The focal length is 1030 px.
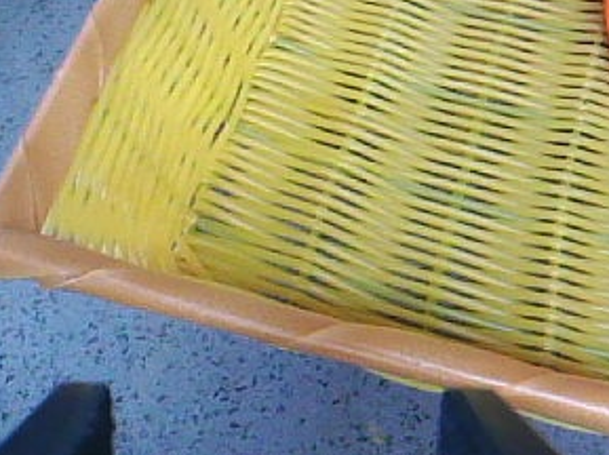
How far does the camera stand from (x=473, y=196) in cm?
32.0

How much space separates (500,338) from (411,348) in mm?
71

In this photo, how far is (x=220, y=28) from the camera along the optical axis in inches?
12.72

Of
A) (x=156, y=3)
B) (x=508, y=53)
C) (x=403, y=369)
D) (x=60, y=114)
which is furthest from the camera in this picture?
(x=508, y=53)

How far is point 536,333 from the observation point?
29.3 cm

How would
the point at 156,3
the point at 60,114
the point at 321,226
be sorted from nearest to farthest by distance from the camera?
the point at 60,114 < the point at 156,3 < the point at 321,226

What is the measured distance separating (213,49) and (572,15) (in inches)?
5.17

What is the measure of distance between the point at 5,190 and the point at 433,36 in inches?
6.76

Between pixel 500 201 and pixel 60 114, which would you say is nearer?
pixel 60 114

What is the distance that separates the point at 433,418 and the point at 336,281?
48 mm

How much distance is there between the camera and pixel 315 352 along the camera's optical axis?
22.9 cm

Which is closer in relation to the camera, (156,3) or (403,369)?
(403,369)

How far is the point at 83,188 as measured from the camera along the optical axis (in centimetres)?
26.6

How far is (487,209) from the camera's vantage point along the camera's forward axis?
0.317m

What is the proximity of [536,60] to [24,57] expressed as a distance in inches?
7.06

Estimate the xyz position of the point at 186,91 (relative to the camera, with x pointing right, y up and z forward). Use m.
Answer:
(-0.035, 0.040, 0.307)

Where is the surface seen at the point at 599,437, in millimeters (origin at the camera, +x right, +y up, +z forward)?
(83, -59, 296)

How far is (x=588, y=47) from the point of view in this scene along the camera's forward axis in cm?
35.8

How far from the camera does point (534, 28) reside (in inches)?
14.27

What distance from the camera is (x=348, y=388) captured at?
0.993ft

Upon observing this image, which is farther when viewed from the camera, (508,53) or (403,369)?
(508,53)

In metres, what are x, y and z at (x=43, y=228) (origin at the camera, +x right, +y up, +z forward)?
(-0.064, 0.000, 0.254)

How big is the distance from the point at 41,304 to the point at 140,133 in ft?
0.222
